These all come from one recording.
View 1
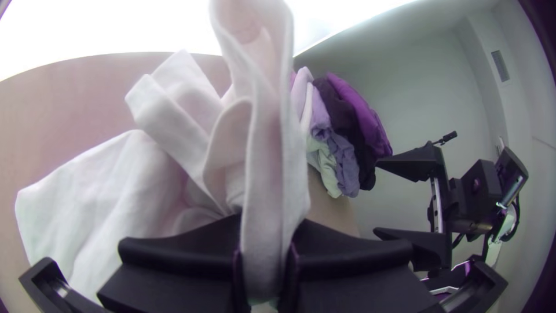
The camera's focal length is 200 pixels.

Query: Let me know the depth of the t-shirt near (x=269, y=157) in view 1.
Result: 0.074 m.
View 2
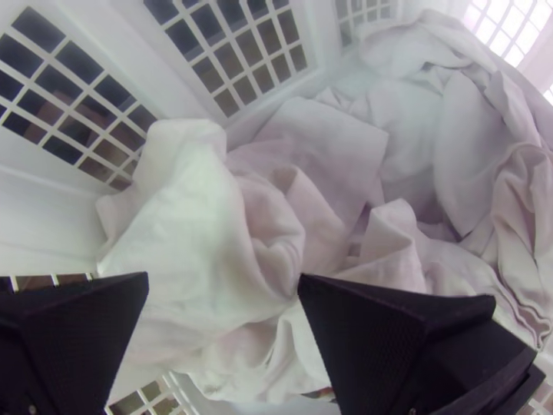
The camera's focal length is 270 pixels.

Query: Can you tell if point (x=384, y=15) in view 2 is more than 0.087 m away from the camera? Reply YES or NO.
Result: YES.
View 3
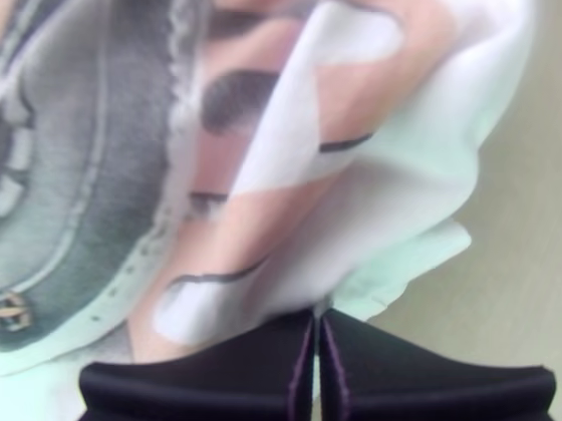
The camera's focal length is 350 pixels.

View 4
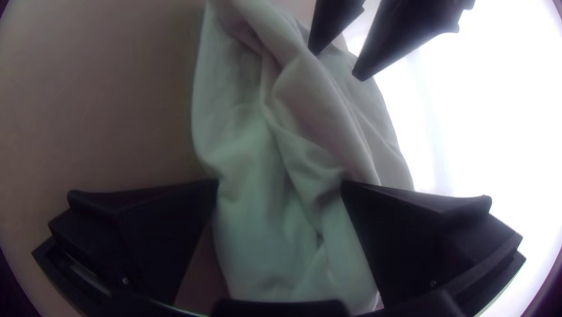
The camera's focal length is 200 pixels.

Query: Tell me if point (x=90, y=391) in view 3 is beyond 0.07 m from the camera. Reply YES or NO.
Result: NO.
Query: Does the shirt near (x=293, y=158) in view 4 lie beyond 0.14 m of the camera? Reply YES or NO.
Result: NO.
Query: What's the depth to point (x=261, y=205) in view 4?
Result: 0.097 m.
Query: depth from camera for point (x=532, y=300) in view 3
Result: 0.142 m.
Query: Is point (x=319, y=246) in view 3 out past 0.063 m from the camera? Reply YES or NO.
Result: YES.
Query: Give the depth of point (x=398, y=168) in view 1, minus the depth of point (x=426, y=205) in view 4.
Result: 0.152 m.
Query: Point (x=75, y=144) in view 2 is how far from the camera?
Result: 0.154 m.
